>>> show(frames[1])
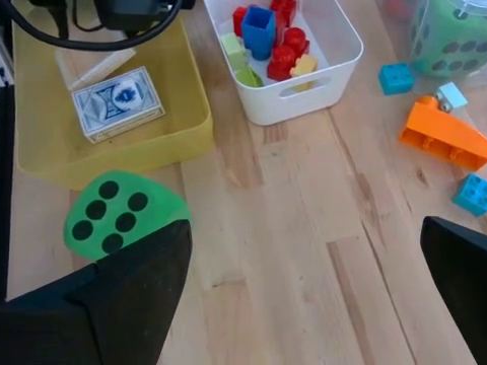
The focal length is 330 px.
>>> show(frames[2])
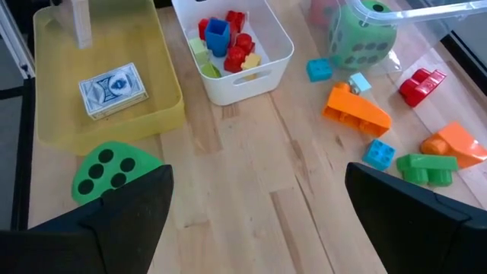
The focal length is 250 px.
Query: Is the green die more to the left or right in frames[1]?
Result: left
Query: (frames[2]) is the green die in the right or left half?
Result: left
